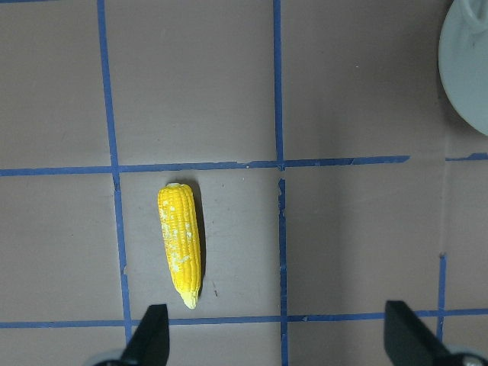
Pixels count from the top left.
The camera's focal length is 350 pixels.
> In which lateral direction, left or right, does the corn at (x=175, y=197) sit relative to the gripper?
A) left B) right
A
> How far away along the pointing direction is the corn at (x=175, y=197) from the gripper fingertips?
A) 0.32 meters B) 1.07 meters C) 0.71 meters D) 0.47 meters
A
